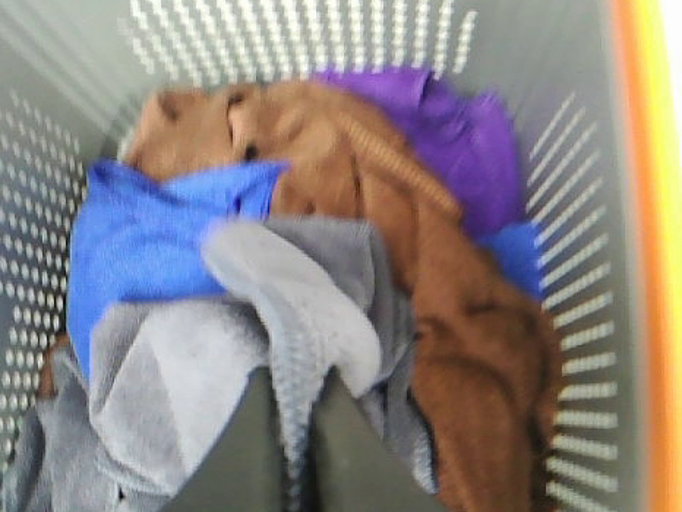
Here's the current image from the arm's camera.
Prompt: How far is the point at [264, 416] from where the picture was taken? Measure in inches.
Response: 3.9 inches.

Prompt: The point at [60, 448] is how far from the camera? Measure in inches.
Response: 13.7 inches.

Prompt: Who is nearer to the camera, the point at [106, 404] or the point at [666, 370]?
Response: The point at [666, 370].

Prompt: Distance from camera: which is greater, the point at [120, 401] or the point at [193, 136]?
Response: The point at [193, 136].

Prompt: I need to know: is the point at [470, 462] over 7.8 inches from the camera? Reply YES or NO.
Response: YES.

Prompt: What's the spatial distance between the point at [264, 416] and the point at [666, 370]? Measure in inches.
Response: 6.1 inches.

